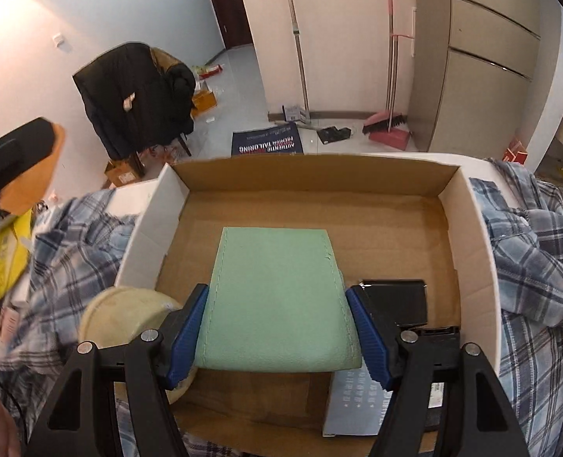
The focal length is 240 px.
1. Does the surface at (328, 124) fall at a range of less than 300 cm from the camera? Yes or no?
yes
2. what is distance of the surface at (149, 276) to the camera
about 16.3 cm
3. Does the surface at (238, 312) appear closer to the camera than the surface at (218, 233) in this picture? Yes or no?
yes
